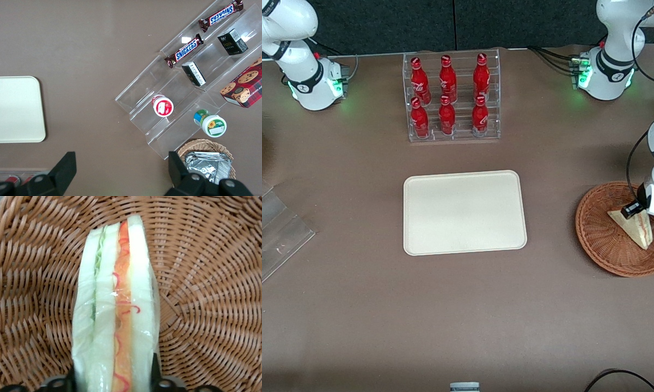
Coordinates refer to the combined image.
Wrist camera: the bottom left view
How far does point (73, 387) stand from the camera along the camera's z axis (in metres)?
0.123

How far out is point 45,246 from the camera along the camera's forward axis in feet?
0.663

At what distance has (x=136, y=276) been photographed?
0.151 meters

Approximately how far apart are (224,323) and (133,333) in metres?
0.112

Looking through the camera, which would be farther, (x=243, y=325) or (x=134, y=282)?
(x=243, y=325)

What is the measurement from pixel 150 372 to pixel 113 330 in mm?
32

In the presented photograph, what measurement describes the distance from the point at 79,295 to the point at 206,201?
5.32 inches

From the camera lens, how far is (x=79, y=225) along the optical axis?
20.4cm

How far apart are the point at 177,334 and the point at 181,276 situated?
54mm

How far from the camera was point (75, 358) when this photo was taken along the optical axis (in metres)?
0.134

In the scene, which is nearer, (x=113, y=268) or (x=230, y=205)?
(x=113, y=268)

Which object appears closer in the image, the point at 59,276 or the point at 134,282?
the point at 134,282

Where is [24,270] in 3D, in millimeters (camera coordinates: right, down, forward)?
(-89, -20, 199)

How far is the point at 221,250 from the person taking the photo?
0.675 ft

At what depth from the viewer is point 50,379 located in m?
0.123

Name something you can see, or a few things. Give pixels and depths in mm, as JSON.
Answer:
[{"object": "wedge sandwich", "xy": [117, 317], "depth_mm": 141}]

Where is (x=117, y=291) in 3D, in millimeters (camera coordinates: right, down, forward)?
(-8, -2, 147)

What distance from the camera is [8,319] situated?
0.197 meters
